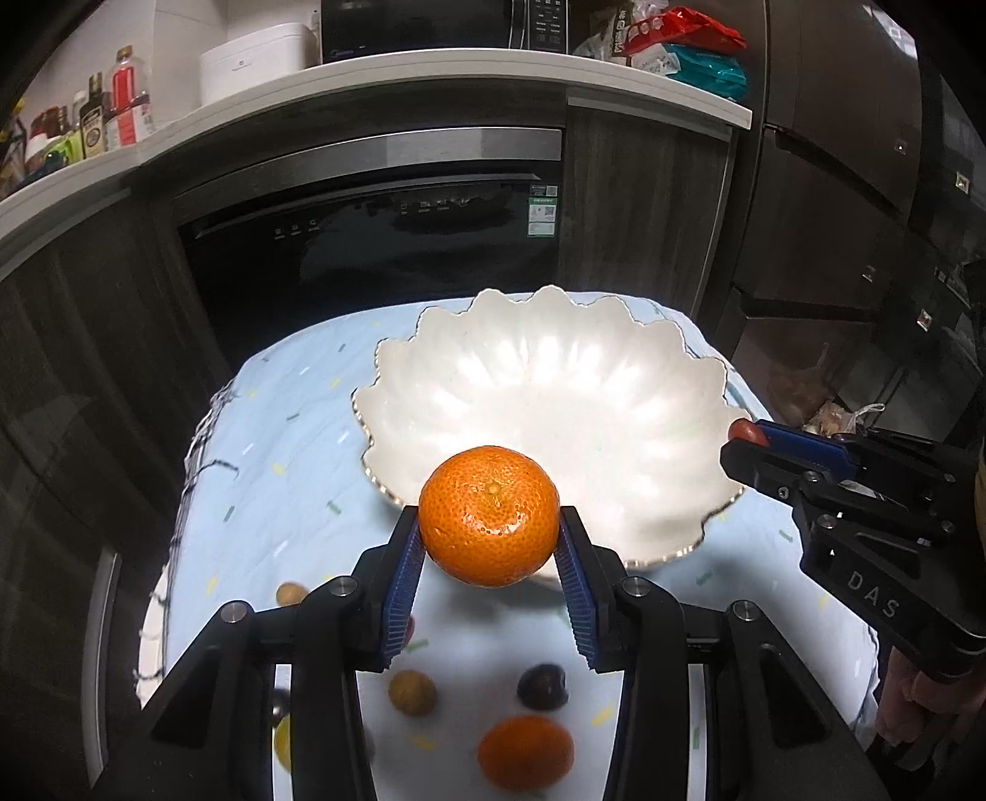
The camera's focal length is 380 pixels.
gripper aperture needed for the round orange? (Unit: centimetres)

~4.0 cm

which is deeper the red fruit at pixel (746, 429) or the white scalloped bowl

the white scalloped bowl

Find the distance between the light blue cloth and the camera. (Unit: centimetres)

~29.8 cm

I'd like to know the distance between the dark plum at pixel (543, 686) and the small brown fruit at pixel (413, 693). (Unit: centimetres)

~6.7 cm

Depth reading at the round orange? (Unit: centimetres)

~9.9 cm

